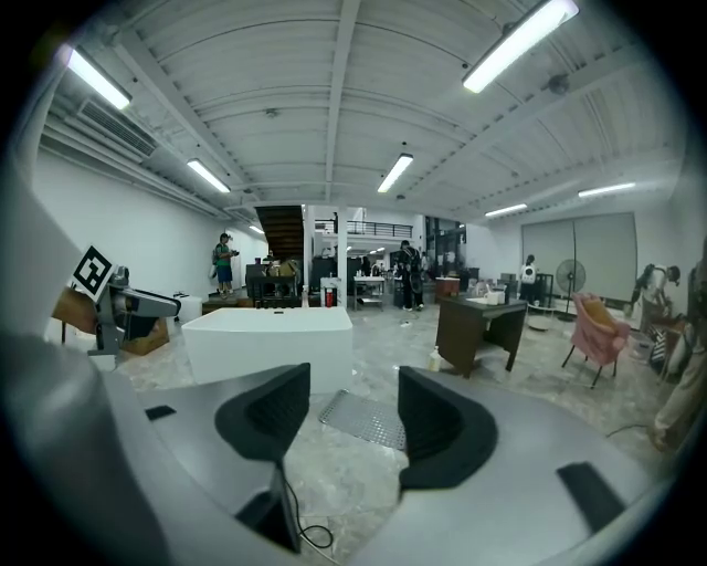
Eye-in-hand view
Seen from the camera, the mat seen at column 365, row 417 lies at a depth of 3.2 feet.
Looking at point column 420, row 180 and point column 410, row 250, what sits nearer the lens is point column 420, row 180.
Point column 365, row 185 is more remote from the camera than point column 375, row 348 by 4.2 feet.
The camera's distance to point column 259, row 349 comes out to 3.6 feet.
How much farther point column 270, row 301 is than point column 346, row 135 from the camera: 5.3 feet.
